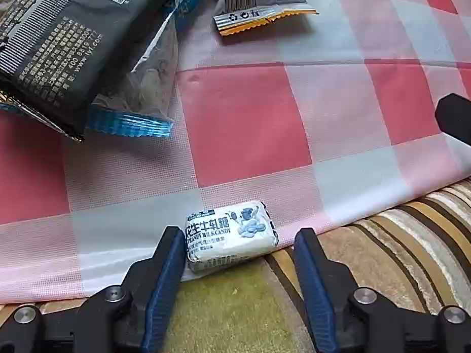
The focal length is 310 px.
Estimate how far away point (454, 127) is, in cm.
12.1
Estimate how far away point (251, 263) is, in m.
0.122
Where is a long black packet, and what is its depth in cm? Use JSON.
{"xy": [64, 39], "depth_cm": 9.7}
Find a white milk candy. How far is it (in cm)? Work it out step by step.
Location: (236, 233)
Endpoints: (186, 244), (273, 225)
Span in the image = sqrt((273 - 186)^2 + (244 - 225)^2) = 89 px
Actual span: about 3.4 cm
Distance = focal length * actual span / span in the image = 310 * 3.4 / 89 = 11.8 cm
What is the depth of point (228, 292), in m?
0.108
